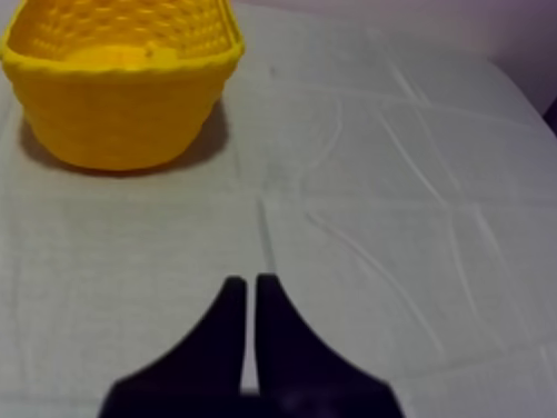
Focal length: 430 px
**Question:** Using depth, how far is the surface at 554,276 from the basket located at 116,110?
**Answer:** approx. 41.9 centimetres

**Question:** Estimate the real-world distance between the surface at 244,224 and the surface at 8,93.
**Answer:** approx. 25.7 centimetres

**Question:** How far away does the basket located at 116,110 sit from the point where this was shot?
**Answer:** approx. 25.9 centimetres

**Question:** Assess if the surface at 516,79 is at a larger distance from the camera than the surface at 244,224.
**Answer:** yes

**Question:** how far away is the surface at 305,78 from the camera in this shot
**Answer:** approx. 46.0 centimetres

